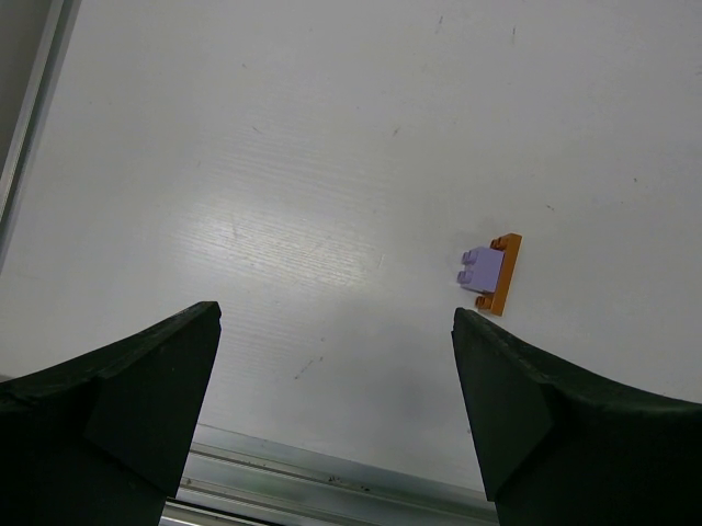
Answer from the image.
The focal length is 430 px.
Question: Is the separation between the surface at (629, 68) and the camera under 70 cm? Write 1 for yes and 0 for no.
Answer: 1

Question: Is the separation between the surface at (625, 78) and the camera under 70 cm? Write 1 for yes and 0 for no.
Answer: 1

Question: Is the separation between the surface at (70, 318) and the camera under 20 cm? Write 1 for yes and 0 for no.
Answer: 0

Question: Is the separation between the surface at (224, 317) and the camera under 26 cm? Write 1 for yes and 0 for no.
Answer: 0

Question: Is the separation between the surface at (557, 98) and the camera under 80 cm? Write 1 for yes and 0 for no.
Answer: 1

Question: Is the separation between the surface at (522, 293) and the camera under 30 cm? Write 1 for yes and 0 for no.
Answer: 0

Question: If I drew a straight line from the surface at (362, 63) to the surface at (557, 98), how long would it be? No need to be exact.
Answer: approximately 17 cm

